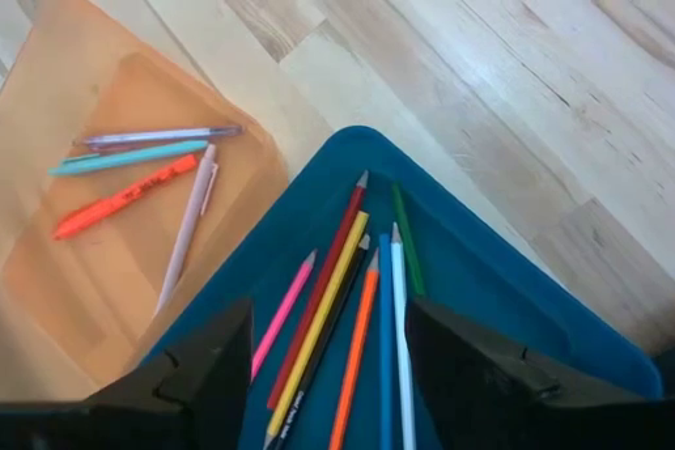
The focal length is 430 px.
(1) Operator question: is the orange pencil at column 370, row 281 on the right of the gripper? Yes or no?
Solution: Yes.
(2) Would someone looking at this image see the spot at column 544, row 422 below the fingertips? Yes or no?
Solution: Yes.
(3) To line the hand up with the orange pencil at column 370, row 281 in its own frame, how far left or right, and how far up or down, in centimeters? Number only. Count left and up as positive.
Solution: (-4.1, -6.4)
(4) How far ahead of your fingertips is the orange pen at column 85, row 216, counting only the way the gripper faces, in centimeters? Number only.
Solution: 22.1
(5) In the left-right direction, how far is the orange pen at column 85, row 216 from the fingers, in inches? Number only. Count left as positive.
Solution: +6.7
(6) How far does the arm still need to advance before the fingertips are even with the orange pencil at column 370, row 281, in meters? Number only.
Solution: 0.145
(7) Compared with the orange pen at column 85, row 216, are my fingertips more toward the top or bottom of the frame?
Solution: Bottom.
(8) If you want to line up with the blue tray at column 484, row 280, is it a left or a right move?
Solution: right
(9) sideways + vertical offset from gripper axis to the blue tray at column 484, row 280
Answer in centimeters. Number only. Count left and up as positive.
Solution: (-10.8, -5.8)
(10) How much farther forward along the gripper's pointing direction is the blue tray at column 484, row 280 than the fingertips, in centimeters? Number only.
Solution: 13.4
